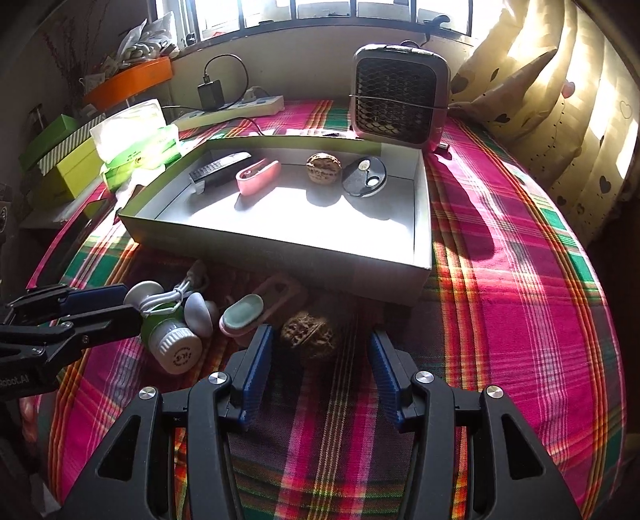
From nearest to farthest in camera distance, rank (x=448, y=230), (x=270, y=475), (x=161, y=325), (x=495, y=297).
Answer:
(x=270, y=475)
(x=161, y=325)
(x=495, y=297)
(x=448, y=230)

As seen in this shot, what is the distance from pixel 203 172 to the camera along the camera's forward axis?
21.0 cm

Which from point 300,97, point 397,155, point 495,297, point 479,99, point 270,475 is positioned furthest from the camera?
point 300,97

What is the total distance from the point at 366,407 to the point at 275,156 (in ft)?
0.788

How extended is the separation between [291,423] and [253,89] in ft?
1.833

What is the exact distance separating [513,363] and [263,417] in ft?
0.478

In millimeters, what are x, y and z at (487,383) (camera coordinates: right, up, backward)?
(94, -64, -101)

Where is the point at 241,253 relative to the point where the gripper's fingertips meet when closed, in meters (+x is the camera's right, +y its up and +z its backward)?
(-0.046, 0.045, -0.012)

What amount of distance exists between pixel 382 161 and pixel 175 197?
0.705 ft

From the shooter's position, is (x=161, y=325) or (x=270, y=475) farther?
(x=161, y=325)

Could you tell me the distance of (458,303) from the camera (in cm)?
13.5

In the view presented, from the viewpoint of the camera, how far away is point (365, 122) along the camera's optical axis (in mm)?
255

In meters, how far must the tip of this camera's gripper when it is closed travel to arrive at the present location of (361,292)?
0.034

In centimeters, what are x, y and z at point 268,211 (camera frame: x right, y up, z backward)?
(-4.0, 4.6, -19.6)

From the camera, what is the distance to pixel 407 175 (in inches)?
8.48

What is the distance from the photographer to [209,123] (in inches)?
16.14

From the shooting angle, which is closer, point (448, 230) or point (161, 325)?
point (161, 325)

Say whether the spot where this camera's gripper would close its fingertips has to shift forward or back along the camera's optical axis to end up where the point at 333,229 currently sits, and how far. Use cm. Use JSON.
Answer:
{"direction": "forward", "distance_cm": 4.9}

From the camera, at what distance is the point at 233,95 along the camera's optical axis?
0.509 meters

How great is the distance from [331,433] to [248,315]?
0.071 m

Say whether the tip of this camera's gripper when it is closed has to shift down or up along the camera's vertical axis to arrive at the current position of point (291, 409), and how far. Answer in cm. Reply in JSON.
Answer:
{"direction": "down", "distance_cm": 3.2}

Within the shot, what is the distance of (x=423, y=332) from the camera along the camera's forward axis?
0.414 ft

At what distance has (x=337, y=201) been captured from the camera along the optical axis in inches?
7.81

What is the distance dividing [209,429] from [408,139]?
30.0 cm

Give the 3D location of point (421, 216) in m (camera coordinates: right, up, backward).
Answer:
(0.072, 0.036, -0.158)

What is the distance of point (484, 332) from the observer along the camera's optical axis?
4.75 inches

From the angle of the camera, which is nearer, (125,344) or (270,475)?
(270,475)
